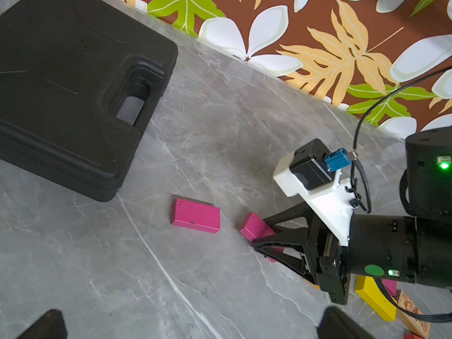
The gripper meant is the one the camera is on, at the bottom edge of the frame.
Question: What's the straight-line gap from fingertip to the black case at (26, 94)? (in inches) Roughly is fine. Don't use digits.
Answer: ten inches

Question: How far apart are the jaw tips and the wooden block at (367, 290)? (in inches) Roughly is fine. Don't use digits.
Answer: fifteen inches

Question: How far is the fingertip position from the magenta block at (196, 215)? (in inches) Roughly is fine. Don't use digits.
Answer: nine inches

